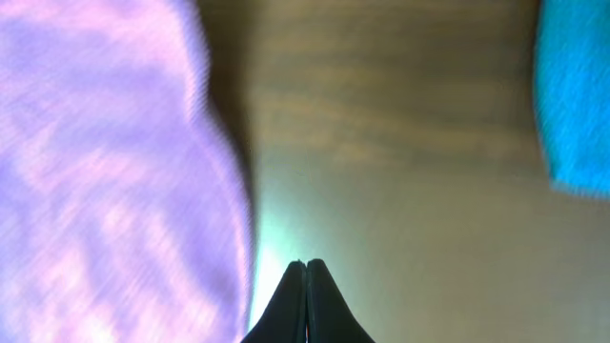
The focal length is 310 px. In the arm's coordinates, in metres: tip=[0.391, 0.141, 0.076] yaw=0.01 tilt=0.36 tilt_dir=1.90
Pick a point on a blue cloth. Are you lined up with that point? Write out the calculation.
Blue cloth: pixel (573, 53)
Spot straight below the gripper: (319, 217)
Gap right in the picture ≈ 0.120 m
Gap up in the picture ≈ 0.086 m
Picture right, in the arm's axes = (cos(yaw), sin(yaw)) = (cos(0.01), sin(0.01)) = (1.000, 0.010)
Picture up, in the arm's axes = (-sin(yaw), cos(yaw)) = (-0.010, 1.000)
Move = gap right × picture right + gap up × picture up = 0.120 × (1.000, 0.010) + 0.086 × (-0.010, 1.000) = (0.119, 0.087) m
Target = tip + move = (0.391, 0.141) + (0.119, 0.087) = (0.510, 0.228) m
Length of the move = √(0.119² + 0.087²) = 0.147 m
Lined up (within 0.02 m)? 0.147 ≥ 0.02, so no
